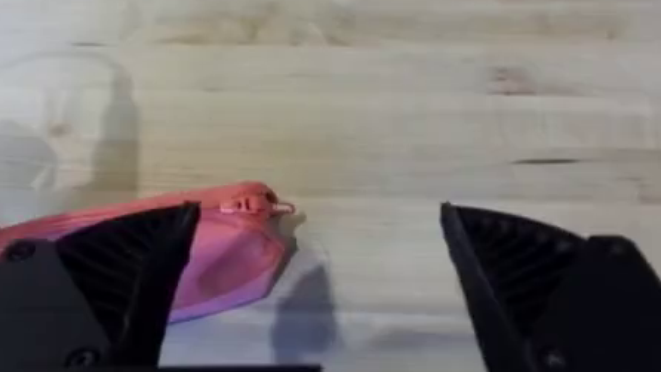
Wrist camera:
### Checking: how far is the surface at (271, 113) from my camera right now?
Maybe 453 millimetres.

### Could you check if the surface at (154, 2) is closer to the camera than 620 millimetres? Write 1 for yes and 0 for no.
1

### Identify whichever of the surface at (240, 196) and the surface at (279, 260) lies farther from the camera.
It would be the surface at (279, 260).

### Depth to the surface at (492, 160), please.
437 millimetres or so.

### Give the depth of the surface at (140, 101) relative to the camera.
459 millimetres, roughly.

### i need the depth for the surface at (617, 104)
About 447 millimetres.

